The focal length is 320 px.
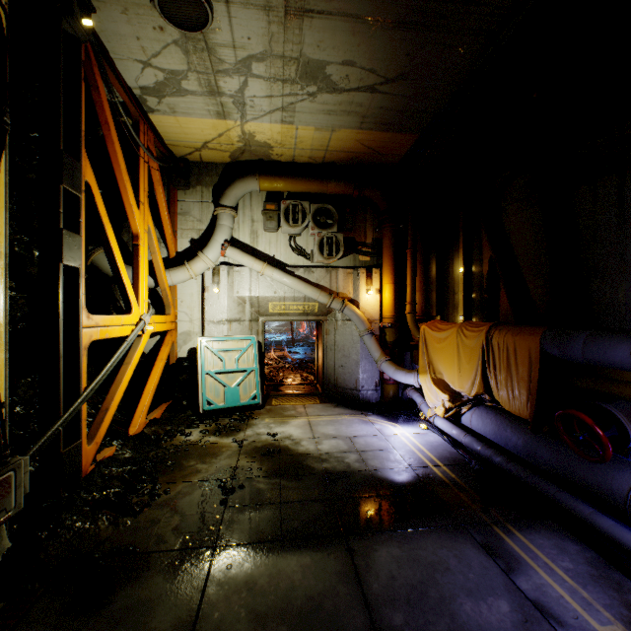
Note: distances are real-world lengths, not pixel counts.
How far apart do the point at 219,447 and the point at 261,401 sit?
315 cm

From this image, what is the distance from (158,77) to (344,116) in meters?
3.85

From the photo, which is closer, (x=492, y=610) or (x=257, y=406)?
(x=492, y=610)

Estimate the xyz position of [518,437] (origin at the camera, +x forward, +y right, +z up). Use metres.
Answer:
(5.33, 3.42, -2.06)

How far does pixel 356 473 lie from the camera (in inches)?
206

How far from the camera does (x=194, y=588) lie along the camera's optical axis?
120 inches

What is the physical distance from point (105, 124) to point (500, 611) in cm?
840

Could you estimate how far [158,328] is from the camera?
773 centimetres

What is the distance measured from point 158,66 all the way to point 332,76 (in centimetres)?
320

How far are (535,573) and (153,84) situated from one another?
9.46 m

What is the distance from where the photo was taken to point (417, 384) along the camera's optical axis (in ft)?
25.8

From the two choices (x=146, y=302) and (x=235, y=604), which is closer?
(x=235, y=604)

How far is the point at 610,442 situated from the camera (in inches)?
165

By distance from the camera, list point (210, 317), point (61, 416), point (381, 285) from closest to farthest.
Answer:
point (61, 416)
point (210, 317)
point (381, 285)

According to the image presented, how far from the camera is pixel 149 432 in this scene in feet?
22.6

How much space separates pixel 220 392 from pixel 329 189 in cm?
650

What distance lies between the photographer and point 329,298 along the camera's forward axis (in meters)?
9.12

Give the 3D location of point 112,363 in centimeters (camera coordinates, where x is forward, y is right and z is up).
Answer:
(546, -350, -83)

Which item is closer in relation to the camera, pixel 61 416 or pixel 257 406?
pixel 61 416

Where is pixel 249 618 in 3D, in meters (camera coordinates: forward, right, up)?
(2.73, -0.57, -2.63)

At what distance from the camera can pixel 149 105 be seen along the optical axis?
6.79 metres

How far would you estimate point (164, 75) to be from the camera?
235 inches

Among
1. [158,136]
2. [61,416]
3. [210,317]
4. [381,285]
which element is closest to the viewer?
[61,416]
